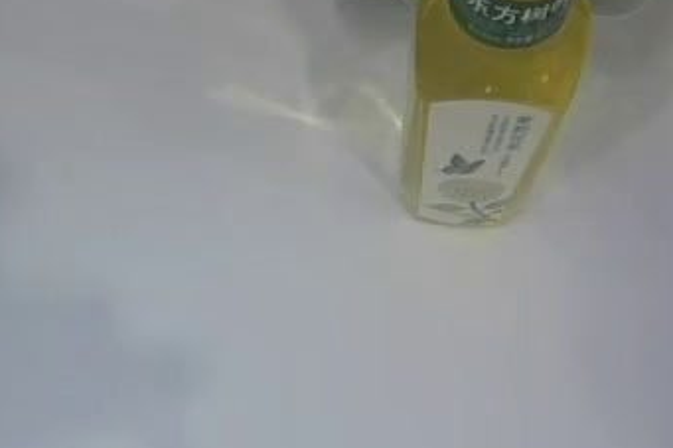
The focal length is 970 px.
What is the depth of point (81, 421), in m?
0.446
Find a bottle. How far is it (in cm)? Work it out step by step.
Location: (500, 8)
Edges: (415, 55), (580, 73)
Span in pixels = sqrt((580 - 415)**2 + (73 - 55)**2) = 166 px
Physical span ~ 5.7 cm
Depth = focal length * physical span / span in pixels = 970 * 5.7 / 166 = 33.3 cm
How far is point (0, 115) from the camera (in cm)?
48.3
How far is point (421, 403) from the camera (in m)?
0.445
